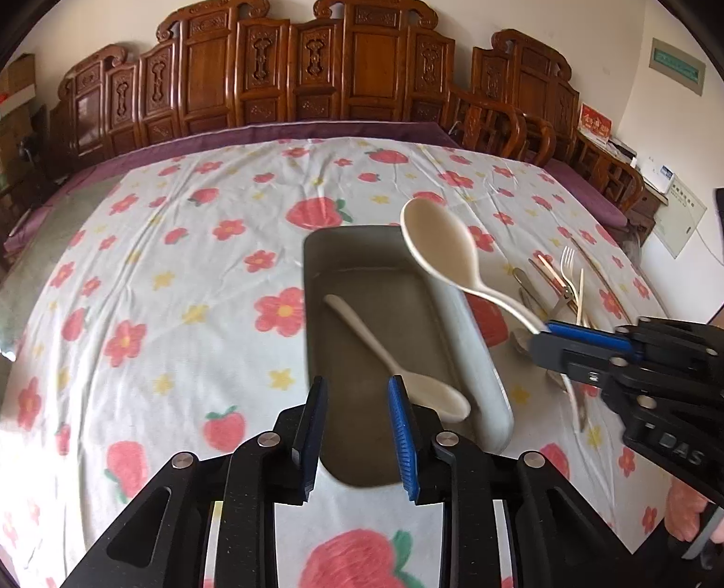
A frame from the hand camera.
Q1. does the camera sit more than 30 centimeters from pixel 464,412
Format: JSON
A1. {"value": false}

Q2. Give the depth of pixel 368,185 relative to the camera. Use cm. Round it. Format: JSON
A2. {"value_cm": 42}

Q3. Depth comparison between pixel 390,461 and pixel 571,336: which is farther? Format: JSON
A3. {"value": "pixel 390,461"}

Q4. Which is closest to the camera between pixel 336,255 and pixel 168,397? Format: JSON
A4. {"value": "pixel 168,397"}

